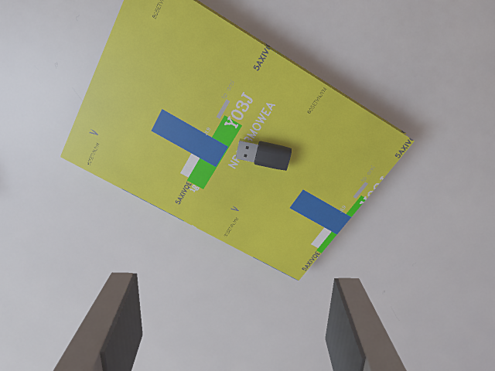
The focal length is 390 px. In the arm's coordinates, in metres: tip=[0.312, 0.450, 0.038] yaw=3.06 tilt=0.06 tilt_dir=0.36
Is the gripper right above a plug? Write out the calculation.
Plug: pixel (264, 154)
Where the gripper would land: (252, 149)
Error right in the picture ≈ 0.008 m
Error up in the picture ≈ -0.001 m
Picture right, in the arm's axes = (cos(yaw), sin(yaw)) = (cos(3.06), sin(3.06)) = (-0.997, 0.082)
Picture up, in the arm's axes = (-sin(yaw), cos(yaw)) = (-0.082, -0.997)
Move = error right * picture right + error up * picture up = 0.008 * (-0.997, 0.082) + (-0.001) * (-0.082, -0.997) = (-0.008, 0.002) m
Goal = tip + move = (0.312, 0.450) + (-0.008, 0.002) = (0.304, 0.452) m
Length of the move = sqrt((-0.008)^2 + 0.002^2) = 0.008 m
Lined up (within 0.02 m)? 0.008 < 0.02, so yes
